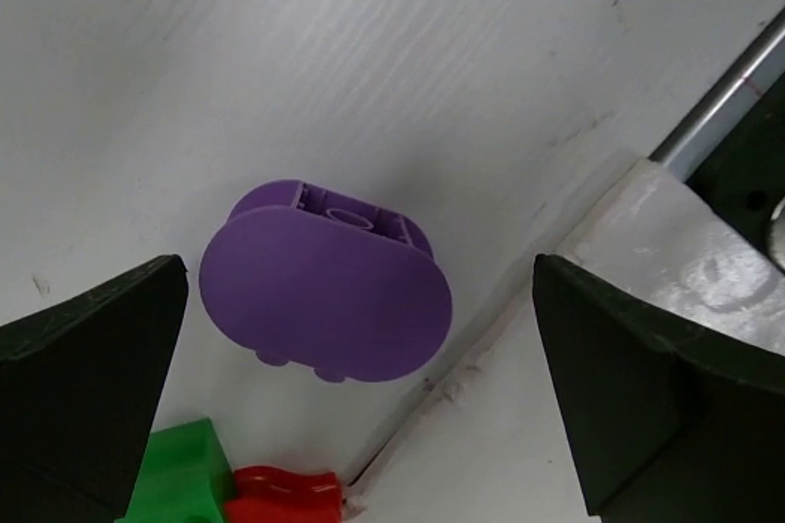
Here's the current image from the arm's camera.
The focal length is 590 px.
If you stuck a marker halfway between the green lego at (x=183, y=487) and the purple lego at (x=325, y=281), which side of the marker would the purple lego at (x=325, y=281) be on, right or left? Answer: right
Which side of the purple lego at (x=325, y=281), left or right from the camera's view, is nearer to the green lego at (x=183, y=487) for a hand to reach in? Answer: left
If this image loads line by line from the bottom up, which of the green lego at (x=183, y=487) or the purple lego at (x=325, y=281) appears on screen first? Answer: the green lego
